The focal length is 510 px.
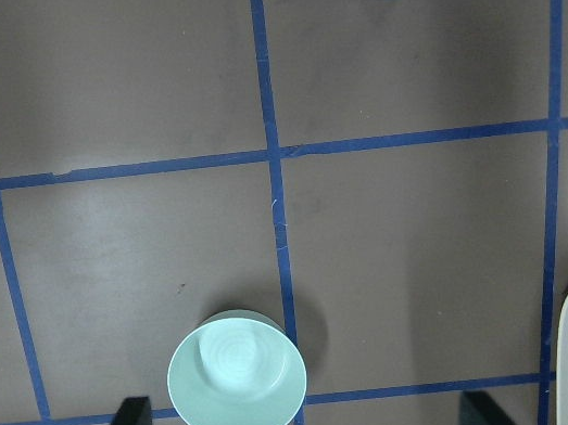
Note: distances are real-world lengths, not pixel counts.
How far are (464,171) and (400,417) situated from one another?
243 mm

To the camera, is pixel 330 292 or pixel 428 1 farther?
pixel 330 292

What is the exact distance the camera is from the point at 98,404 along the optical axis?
18.74 inches

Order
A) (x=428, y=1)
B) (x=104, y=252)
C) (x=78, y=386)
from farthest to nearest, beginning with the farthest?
(x=78, y=386) > (x=104, y=252) > (x=428, y=1)

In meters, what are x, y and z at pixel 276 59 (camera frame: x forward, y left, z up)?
(0.412, 0.006, 0.125)

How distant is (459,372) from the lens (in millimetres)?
481

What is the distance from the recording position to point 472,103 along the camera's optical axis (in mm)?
426

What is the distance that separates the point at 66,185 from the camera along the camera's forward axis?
42.9 centimetres

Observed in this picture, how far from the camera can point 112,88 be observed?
1.354 ft

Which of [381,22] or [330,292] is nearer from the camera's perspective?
[381,22]

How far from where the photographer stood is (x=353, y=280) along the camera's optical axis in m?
0.457

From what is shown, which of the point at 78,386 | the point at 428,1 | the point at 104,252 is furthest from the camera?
the point at 78,386

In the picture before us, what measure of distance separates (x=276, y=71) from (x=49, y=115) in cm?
19.2

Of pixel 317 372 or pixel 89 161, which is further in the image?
pixel 317 372

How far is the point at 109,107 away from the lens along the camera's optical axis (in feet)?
1.364

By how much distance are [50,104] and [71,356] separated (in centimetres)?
23.0

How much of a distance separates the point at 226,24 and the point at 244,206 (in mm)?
149

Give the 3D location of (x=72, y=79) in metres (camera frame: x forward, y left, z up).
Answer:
(0.410, 0.173, 0.109)

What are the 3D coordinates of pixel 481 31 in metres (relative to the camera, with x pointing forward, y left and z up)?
(0.414, -0.158, 0.145)

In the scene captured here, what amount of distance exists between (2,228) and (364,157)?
32.1cm

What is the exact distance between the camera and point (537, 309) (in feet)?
1.539

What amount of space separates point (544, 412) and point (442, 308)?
154 mm

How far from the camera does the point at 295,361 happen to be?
0.438 m
